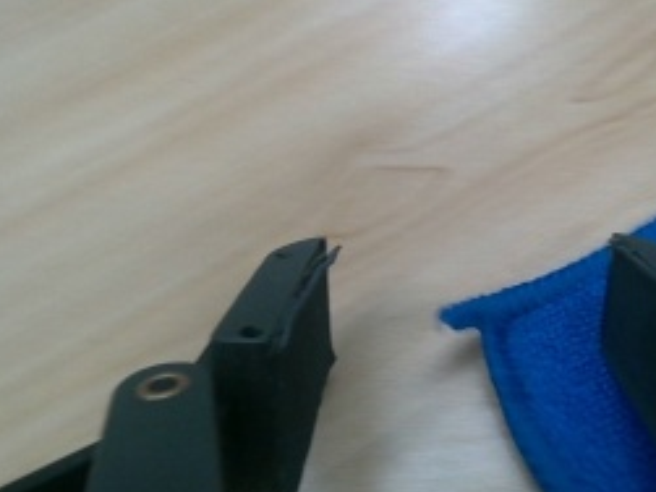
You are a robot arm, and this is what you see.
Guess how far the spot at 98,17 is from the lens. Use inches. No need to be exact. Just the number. 7
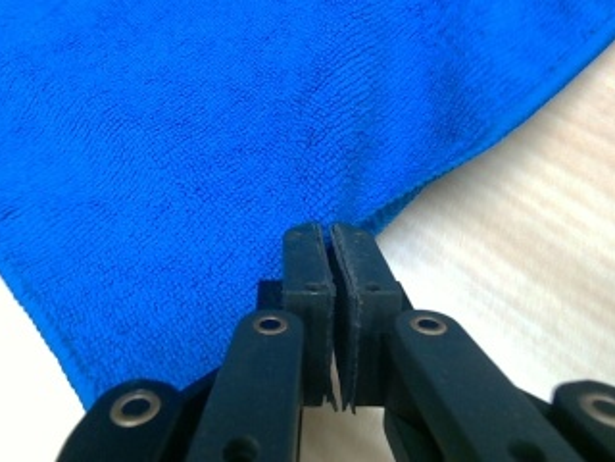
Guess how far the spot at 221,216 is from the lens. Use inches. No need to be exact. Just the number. 5
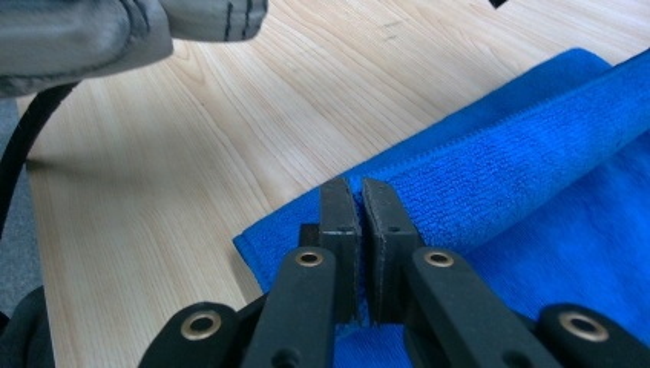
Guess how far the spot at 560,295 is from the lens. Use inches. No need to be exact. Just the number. 6
